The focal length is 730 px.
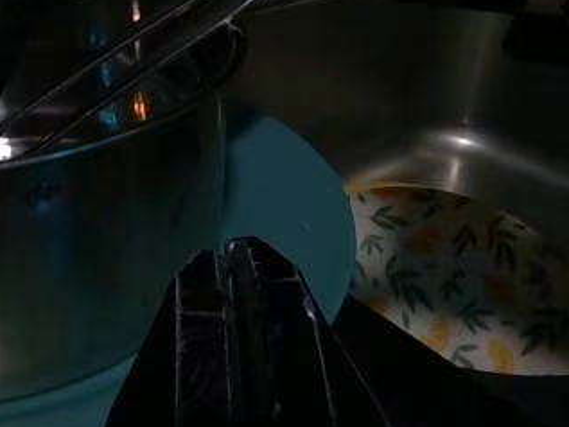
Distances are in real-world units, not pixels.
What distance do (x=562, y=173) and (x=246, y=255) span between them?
23.58 inches

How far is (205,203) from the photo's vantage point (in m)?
0.197

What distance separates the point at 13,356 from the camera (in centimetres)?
16.7

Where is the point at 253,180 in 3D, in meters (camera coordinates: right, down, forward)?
(-0.011, -0.011, 0.247)

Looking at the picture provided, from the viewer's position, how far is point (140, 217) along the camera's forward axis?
0.173 metres

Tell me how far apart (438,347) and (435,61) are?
0.962 feet

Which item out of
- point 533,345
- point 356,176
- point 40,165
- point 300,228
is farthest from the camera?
point 356,176

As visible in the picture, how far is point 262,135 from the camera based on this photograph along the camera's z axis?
10.49 inches

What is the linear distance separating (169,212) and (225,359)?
0.107 meters

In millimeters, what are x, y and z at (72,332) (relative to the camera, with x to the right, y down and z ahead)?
(-51, 29, 173)

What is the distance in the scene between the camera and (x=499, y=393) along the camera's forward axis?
209 mm

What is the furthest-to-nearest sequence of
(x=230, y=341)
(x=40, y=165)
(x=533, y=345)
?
(x=533, y=345), (x=40, y=165), (x=230, y=341)

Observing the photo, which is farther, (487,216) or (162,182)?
(487,216)

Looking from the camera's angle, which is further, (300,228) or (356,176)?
(356,176)

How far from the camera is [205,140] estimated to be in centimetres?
18.6

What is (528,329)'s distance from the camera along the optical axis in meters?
0.428

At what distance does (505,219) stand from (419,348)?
25.5cm

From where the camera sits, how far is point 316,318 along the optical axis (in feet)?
0.277

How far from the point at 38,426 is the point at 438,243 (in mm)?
331

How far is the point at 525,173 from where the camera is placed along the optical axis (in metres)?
0.655

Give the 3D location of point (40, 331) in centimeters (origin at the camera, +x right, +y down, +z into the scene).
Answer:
(-5.8, 2.8, 16.7)

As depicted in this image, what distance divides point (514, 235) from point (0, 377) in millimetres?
345

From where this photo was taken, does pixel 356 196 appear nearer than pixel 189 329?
No
